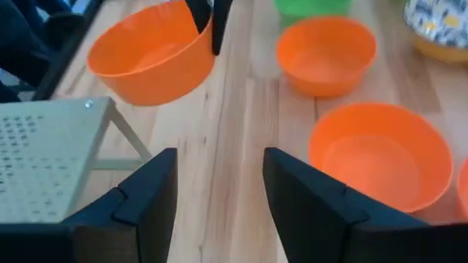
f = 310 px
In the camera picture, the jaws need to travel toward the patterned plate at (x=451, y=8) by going up.
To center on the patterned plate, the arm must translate right.
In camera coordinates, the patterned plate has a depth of 15.3 inches.
